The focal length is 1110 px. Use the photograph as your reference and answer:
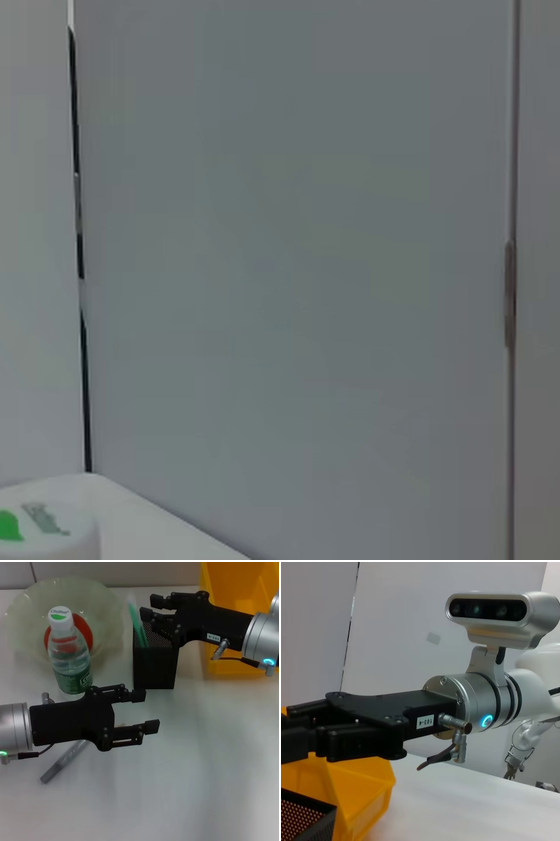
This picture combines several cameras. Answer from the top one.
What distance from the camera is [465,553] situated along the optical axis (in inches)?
21.68

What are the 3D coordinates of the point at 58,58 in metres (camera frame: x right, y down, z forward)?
(-0.164, -0.164, 0.807)

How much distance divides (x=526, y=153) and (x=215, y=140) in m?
0.240

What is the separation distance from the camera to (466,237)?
1.735 ft

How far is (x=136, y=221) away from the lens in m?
0.771

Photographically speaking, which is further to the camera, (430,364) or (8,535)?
(430,364)

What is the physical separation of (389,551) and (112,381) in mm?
297

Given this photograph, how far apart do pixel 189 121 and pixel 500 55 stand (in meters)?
0.254

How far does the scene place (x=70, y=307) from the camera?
83.8 centimetres

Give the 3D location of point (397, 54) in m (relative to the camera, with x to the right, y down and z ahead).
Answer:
(0.058, -0.112, 0.553)

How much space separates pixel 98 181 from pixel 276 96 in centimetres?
22.3

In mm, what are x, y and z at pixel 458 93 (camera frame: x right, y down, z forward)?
(83, -88, 524)

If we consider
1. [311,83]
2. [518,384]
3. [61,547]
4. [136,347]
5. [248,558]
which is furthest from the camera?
[136,347]

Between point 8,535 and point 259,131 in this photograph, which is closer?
point 8,535

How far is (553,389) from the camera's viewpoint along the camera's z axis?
0.499 metres

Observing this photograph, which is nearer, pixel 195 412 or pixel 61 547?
pixel 61 547

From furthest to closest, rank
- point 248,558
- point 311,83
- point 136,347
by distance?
1. point 136,347
2. point 248,558
3. point 311,83

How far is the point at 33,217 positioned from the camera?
32.00 inches

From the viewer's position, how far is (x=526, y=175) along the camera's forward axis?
0.498 meters

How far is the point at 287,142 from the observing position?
2.057ft

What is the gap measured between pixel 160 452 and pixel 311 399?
179mm

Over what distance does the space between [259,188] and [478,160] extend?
168 millimetres

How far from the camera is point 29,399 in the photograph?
0.829 meters
